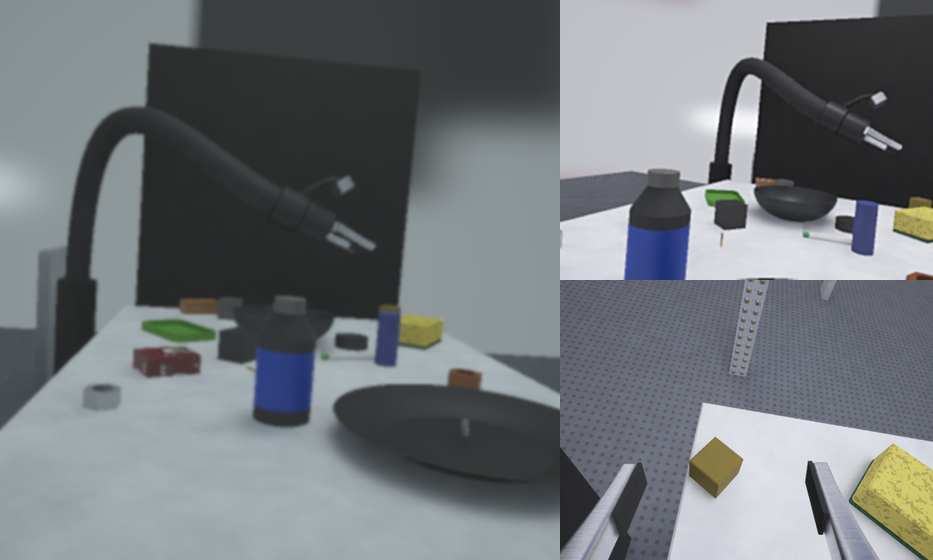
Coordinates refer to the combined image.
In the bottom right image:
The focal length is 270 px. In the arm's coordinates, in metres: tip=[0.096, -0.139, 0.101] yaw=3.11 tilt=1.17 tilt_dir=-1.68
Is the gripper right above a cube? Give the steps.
Cube: pixel (714, 466)
Spot straight below the gripper: (706, 541)
Gap right in the picture ≈ 0.000 m
Gap up in the picture ≈ 0.054 m
Picture right, in the arm's axes = (cos(yaw), sin(yaw)) = (cos(3.11), sin(3.11)) = (-1.000, 0.032)
Picture up, in the arm's axes = (-sin(yaw), cos(yaw)) = (-0.032, -1.000)
Move = gap right * picture right + gap up * picture up = 0.000 * (-1.000, 0.032) + 0.054 * (-0.032, -1.000) = (-0.002, -0.054) m
Target = tip + move = (0.096, -0.139) + (-0.002, -0.054) = (0.094, -0.193) m
Distance to move = sqrt((-0.002)^2 + (-0.054)^2) = 0.054 m
Lined up (within 0.02 m)? 0.054 >= 0.02, so no
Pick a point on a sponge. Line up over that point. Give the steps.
Sponge: pixel (899, 499)
Spot straight below the gripper: (706, 541)
Gap right in the picture ≈ 0.163 m
Gap up in the picture ≈ 0.031 m
Picture right, in the arm's axes = (cos(yaw), sin(yaw)) = (cos(3.11), sin(3.11)) = (-1.000, 0.032)
Picture up, in the arm's axes = (-sin(yaw), cos(yaw)) = (-0.032, -1.000)
Move = gap right * picture right + gap up * picture up = 0.163 * (-1.000, 0.032) + 0.031 * (-0.032, -1.000) = (-0.164, -0.026) m
Target = tip + move = (0.096, -0.139) + (-0.164, -0.026) = (-0.068, -0.165) m
Distance to move = sqrt((-0.164)^2 + (-0.026)^2) = 0.166 m
Lined up before the move (within 0.02 m)? 0.166 >= 0.02, so no
